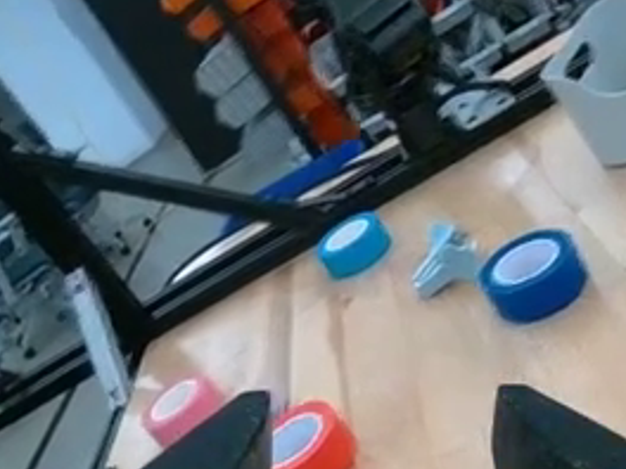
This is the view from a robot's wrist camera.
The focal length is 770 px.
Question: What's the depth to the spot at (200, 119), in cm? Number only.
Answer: 481

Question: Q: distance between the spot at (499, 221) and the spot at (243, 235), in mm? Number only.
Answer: 345

